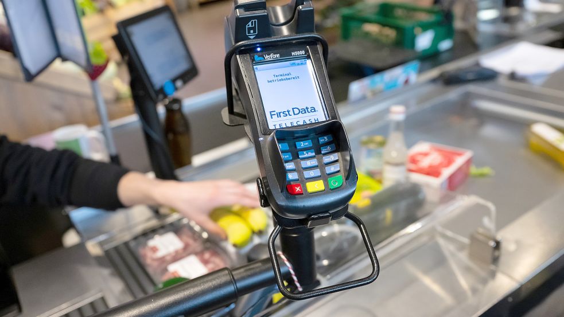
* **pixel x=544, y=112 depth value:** 7 feet
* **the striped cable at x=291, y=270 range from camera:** 4 feet
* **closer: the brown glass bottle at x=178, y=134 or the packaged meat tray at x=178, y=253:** the packaged meat tray
